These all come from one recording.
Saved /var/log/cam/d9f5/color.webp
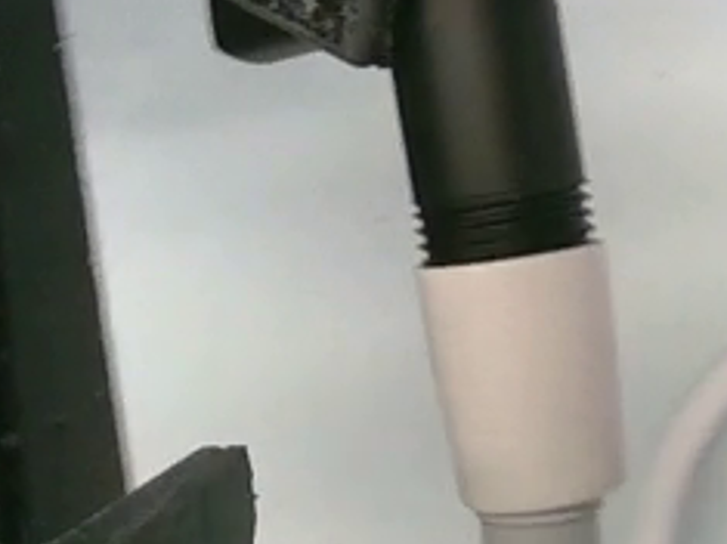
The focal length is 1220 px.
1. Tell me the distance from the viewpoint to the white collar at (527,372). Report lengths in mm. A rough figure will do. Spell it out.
One hundred thirty millimetres.
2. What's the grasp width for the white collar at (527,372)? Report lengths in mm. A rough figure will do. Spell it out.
Nineteen millimetres.
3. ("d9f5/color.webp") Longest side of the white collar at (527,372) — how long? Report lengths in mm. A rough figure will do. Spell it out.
Twenty-eight millimetres.
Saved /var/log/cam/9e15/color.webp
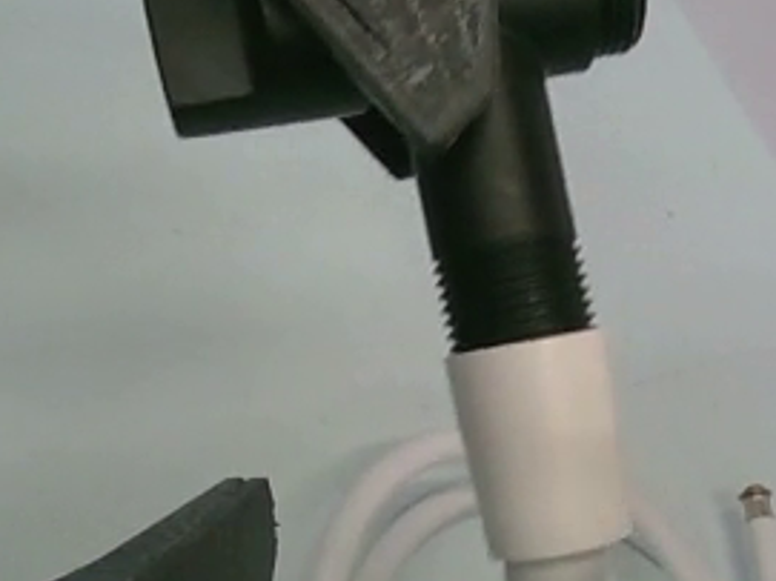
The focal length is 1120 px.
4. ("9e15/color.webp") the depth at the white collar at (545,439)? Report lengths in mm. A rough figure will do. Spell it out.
One hundred forty-five millimetres.
